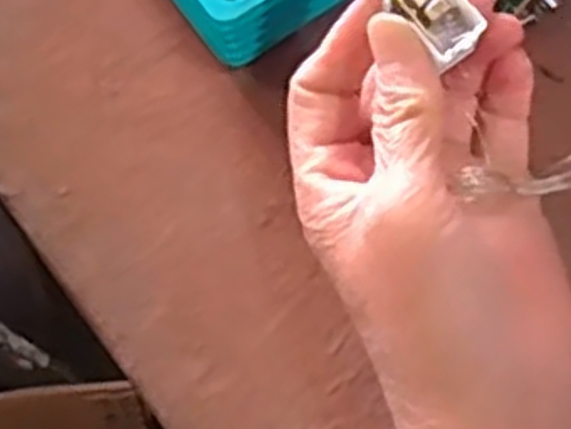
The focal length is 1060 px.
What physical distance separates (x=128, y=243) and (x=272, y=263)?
48mm

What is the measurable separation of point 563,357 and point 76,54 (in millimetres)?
197

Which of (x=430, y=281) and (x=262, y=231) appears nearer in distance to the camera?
(x=430, y=281)

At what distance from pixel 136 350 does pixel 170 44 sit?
10.6 centimetres

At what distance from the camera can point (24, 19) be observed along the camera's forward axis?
0.384 meters

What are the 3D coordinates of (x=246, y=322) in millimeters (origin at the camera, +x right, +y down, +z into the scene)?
(-12, 34, 333)

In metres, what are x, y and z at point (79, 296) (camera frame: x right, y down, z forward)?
(-0.065, 0.026, 0.344)

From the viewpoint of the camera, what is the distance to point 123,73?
369 millimetres

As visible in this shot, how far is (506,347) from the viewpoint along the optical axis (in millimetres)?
272

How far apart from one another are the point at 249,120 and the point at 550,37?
105 millimetres

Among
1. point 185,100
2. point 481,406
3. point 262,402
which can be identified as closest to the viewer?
point 481,406

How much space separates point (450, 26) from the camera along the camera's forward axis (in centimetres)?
28.9

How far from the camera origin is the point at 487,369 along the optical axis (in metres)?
0.269

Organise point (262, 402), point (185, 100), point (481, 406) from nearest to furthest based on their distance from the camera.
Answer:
1. point (481, 406)
2. point (262, 402)
3. point (185, 100)

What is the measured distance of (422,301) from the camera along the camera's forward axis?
10.48 inches

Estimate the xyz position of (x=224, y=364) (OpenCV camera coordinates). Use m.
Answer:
(-0.019, 0.046, 0.331)

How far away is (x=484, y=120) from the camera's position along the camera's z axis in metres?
0.324

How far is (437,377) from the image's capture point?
0.872 feet

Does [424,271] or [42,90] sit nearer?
[424,271]

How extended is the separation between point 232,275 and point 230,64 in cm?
7.1

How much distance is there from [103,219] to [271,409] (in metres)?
0.085

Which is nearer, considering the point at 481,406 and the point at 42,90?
the point at 481,406

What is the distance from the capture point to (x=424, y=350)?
266 millimetres
